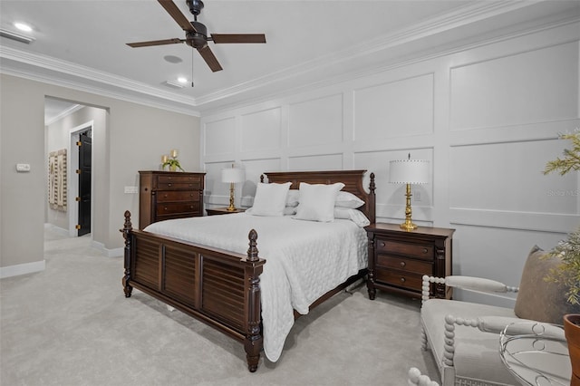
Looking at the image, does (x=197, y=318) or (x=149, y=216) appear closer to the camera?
(x=197, y=318)

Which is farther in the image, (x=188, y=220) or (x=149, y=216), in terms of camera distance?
(x=149, y=216)

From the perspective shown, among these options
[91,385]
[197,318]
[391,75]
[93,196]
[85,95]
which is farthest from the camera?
[93,196]

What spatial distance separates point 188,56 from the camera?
3.67 meters

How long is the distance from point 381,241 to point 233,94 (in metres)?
3.37

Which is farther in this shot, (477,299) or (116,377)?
(477,299)

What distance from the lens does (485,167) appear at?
114 inches

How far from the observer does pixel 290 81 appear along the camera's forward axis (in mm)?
4148

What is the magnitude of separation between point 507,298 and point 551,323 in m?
1.92

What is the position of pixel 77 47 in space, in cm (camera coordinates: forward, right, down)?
(348, -256, -175)

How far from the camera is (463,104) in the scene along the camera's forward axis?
9.84ft

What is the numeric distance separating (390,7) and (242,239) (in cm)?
247

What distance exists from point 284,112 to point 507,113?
2.85 m

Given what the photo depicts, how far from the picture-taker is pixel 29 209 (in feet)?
13.1

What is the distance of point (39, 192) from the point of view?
4059 millimetres

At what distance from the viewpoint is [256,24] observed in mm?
2955

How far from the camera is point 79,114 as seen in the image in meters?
6.04

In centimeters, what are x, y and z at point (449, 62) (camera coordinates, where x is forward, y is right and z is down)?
(309, 171, -140)

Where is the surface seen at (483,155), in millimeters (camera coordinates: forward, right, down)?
(2895, 1939, -377)

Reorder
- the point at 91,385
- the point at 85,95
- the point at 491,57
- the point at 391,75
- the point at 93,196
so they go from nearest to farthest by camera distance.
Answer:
the point at 91,385 < the point at 491,57 < the point at 391,75 < the point at 85,95 < the point at 93,196

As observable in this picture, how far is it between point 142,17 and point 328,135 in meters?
2.51

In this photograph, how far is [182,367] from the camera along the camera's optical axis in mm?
1896

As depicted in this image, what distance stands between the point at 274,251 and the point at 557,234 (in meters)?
2.52
